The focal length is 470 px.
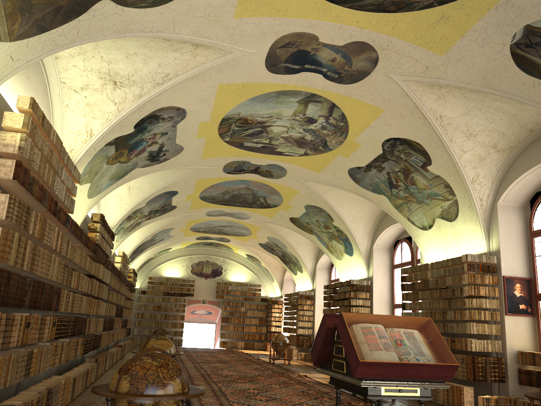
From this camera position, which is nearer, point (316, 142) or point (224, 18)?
point (224, 18)

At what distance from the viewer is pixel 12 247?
649 centimetres

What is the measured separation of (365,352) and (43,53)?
19.8ft

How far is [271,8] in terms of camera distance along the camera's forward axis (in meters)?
8.49

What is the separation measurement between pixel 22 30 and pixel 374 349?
5.96 m

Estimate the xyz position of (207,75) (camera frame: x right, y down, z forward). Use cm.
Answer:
(-141, -304, 1044)

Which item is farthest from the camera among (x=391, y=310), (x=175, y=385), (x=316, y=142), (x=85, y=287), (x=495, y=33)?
(x=391, y=310)

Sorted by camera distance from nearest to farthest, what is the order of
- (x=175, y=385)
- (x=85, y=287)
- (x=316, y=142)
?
(x=175, y=385) < (x=85, y=287) < (x=316, y=142)

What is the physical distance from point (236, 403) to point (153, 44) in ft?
25.8

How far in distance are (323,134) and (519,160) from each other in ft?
17.4

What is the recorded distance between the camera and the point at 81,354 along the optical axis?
13058mm

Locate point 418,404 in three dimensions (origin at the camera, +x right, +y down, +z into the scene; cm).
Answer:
(378, 492, 1198)

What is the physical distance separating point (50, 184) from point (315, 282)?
2084 cm

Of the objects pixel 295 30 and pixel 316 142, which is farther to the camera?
pixel 316 142

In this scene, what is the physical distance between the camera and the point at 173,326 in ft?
111

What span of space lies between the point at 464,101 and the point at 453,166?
7.03 ft

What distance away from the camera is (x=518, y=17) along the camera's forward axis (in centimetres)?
794

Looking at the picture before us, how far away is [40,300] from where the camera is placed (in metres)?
8.18

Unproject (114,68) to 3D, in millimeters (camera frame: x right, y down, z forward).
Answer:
(-3211, -2958, 9635)

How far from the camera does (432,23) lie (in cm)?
868

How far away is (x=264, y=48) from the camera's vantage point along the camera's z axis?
9.78 m

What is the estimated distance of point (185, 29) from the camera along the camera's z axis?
847cm
